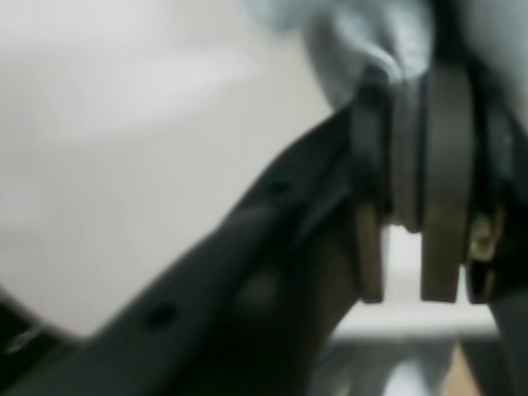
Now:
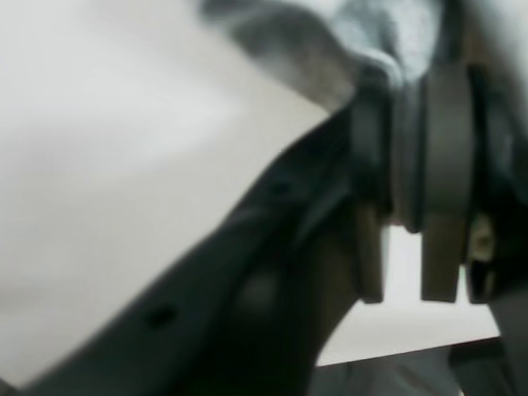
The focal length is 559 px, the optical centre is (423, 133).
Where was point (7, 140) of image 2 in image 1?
[50, 42]
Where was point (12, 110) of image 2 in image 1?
[61, 7]
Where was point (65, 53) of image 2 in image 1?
out of view
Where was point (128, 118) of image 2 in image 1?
[207, 27]
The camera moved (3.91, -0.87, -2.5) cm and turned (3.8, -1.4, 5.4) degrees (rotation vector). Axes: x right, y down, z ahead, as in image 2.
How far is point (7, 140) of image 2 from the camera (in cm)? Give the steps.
In image 1: (50, 42)
Lens distortion: small
Corrected for the turn = (50, 42) rotated by (-3.8, 1.4, -5.4) degrees = (67, 115)
Shift in x = 67 − 7 = 60 px
Pixels from centre = 67 − 423 = -356 px
Depth = (focal length × move right − pixels from centre × move ahead) / shift = (559 × 3.91 − (-356) × (-2.5)) / 60 = (2185.69 − 890) / 60 = 1295.69 / 60 = 21.6 cm
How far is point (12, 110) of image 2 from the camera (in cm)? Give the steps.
In image 1: (61, 7)
Lens distortion: small
Corrected for the turn = (61, 7) rotated by (-3.8, 1.4, -5.4) degrees = (76, 80)
Shift in x = 76 − 12 = 64 px
Pixels from centre = 76 − 423 = -347 px
Depth = (focal length × move right − pixels from centre × move ahead) / shift = (559 × 3.91 − (-347) × (-2.5)) / 64 = (2185.69 − 867.5) / 64 = 1318.19 / 64 = 20.6 cm
